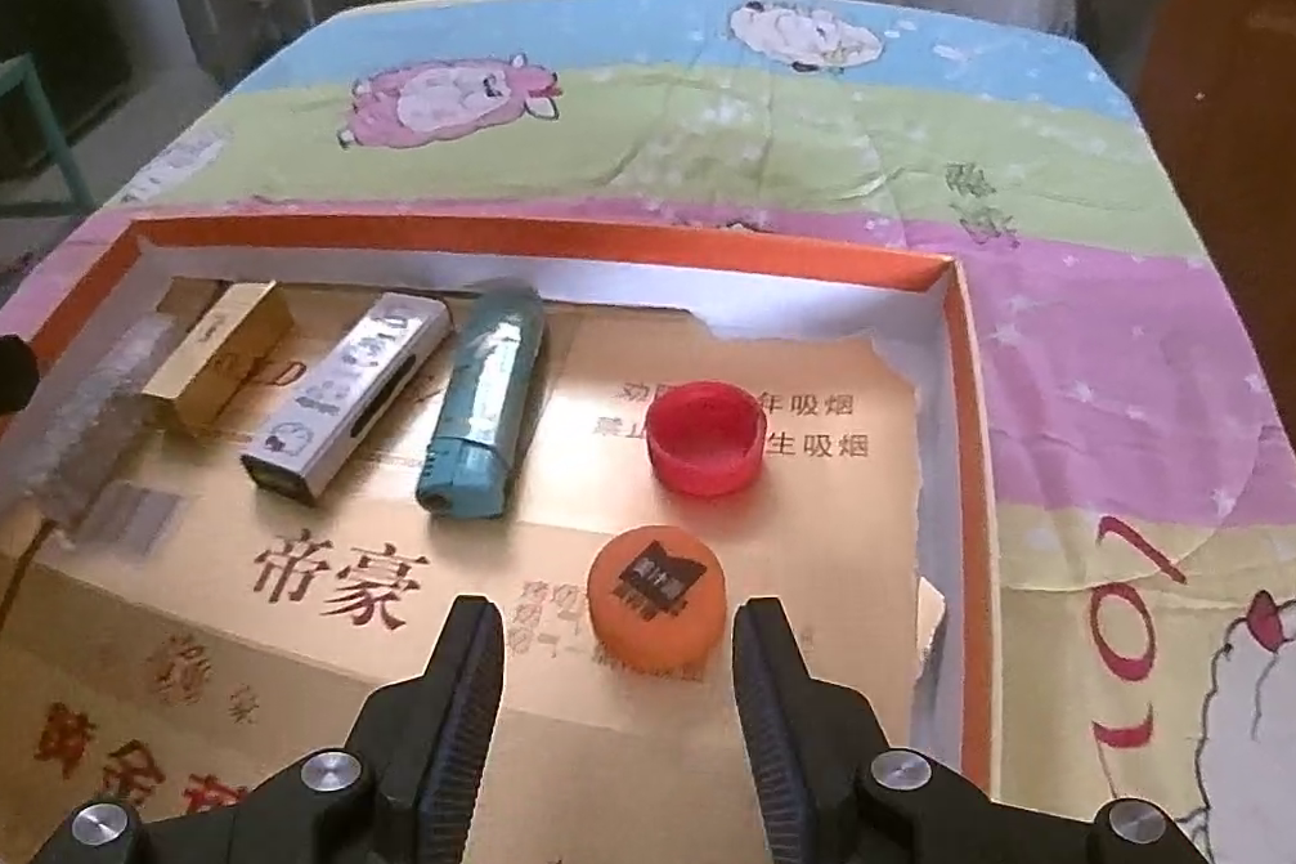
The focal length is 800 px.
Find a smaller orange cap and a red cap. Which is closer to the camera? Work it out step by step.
Smaller orange cap: at (655, 580), depth ≈ 16.6 cm
Red cap: at (705, 429), depth ≈ 20.1 cm
Comparison: 16.6 < 20.1
Closer: smaller orange cap
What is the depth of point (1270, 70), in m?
0.478
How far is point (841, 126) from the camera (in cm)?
33.3
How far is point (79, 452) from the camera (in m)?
0.205
